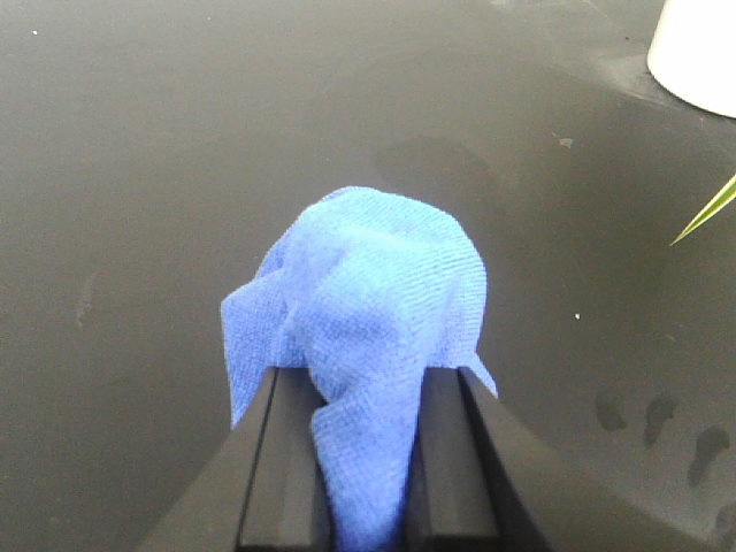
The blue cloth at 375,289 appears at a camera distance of 0.104 m.
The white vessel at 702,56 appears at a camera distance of 0.492 m.
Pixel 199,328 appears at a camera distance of 0.336 m.
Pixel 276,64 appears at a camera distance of 0.531 m.
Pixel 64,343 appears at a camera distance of 0.322 m.
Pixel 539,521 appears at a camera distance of 0.066 m.
